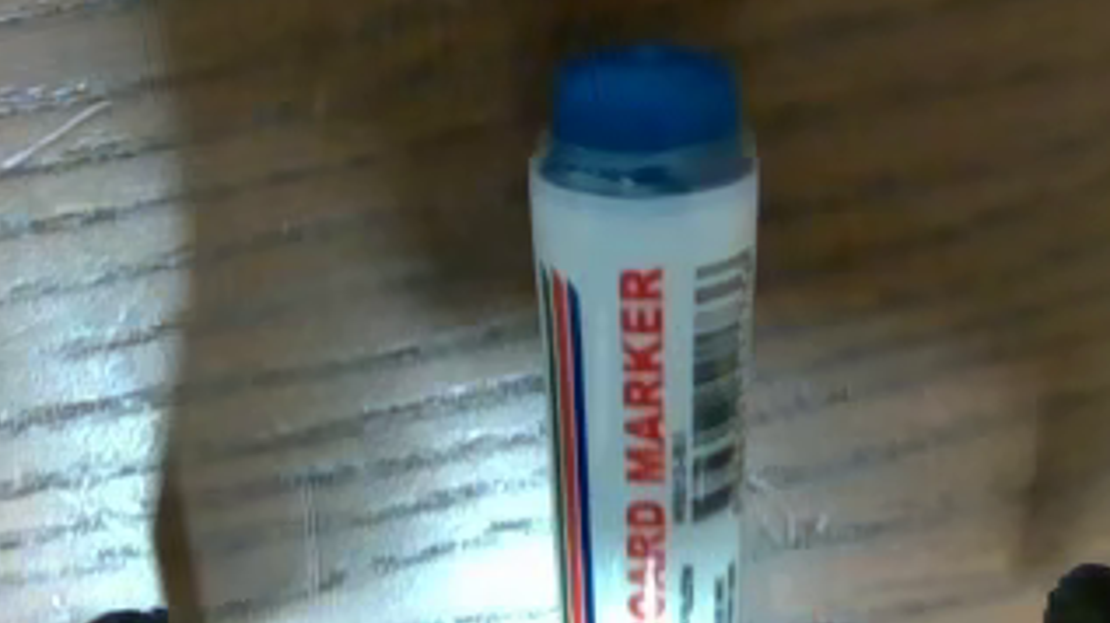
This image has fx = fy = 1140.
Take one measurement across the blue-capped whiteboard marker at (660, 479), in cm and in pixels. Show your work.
True span ≈ 1.4 cm
Edge pixels: (555, 479), (740, 479)
Span in the image = 740 - 555 = 185 px
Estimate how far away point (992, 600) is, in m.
0.11
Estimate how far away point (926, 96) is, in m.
0.09
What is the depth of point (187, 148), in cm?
8.8
